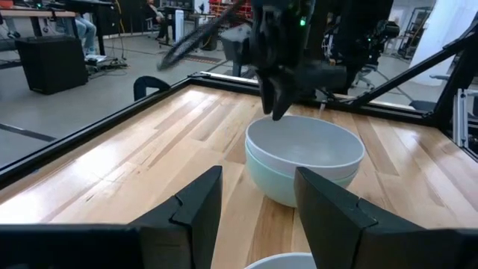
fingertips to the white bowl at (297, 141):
26.4 cm
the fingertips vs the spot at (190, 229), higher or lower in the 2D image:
higher
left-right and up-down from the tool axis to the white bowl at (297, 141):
7.4 cm right, 7.5 cm down
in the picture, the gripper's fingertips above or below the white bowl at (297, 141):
below
